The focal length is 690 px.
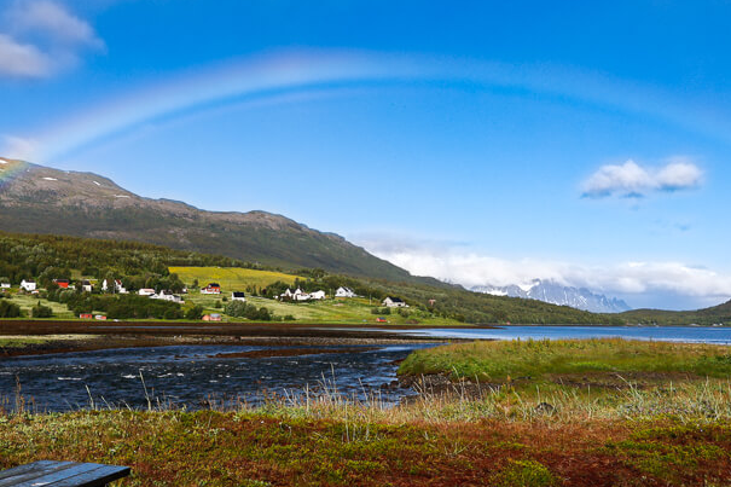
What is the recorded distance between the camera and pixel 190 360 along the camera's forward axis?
5217cm

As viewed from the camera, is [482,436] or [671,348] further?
[671,348]

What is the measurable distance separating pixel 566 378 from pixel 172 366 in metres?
25.7

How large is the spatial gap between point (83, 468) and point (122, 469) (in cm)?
45

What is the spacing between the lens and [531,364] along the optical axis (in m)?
41.6

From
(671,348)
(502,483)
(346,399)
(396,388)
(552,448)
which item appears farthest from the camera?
(671,348)

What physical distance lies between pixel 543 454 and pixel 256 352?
51.7 m

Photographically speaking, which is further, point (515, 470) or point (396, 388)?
point (396, 388)

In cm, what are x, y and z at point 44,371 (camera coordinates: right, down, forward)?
(-1961, 787, 4097)

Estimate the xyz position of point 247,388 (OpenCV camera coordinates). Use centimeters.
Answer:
(-604, 738, 3453)

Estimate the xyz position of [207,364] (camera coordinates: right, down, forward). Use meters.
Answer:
(-11.48, 8.79, 49.12)

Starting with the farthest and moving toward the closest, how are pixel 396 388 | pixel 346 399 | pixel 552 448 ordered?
pixel 396 388
pixel 346 399
pixel 552 448

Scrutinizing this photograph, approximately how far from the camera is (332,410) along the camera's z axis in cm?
1768

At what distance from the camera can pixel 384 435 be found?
13838mm

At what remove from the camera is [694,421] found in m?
15.5

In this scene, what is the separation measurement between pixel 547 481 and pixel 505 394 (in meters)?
18.6

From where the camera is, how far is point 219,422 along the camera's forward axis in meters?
15.4

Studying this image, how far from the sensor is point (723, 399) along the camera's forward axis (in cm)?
2012

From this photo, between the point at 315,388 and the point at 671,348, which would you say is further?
the point at 671,348

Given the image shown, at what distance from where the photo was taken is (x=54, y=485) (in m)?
5.83

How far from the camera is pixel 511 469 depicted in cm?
1077

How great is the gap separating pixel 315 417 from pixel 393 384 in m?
22.8

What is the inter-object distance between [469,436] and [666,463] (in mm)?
3747
